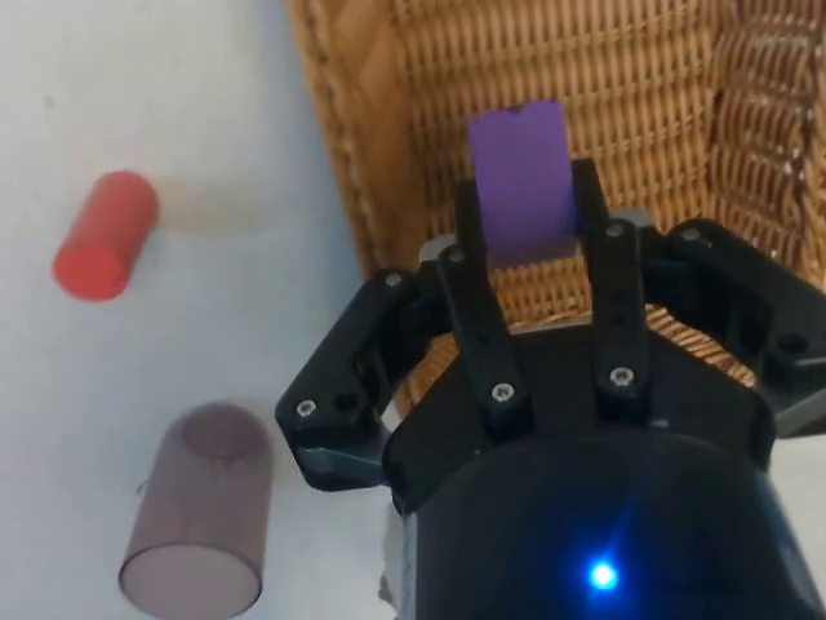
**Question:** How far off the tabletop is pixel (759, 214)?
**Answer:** 3.0 centimeters.

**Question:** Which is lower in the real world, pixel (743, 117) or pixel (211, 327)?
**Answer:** Pixel (211, 327).

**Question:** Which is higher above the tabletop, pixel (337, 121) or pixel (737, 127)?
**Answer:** Pixel (337, 121).

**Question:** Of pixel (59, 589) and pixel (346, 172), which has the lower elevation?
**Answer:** Pixel (59, 589).

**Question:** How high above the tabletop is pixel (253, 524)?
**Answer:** 7.6 centimeters.

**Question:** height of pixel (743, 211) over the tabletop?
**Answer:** 2.2 centimeters.

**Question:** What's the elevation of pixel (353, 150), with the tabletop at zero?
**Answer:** 6.9 centimeters.

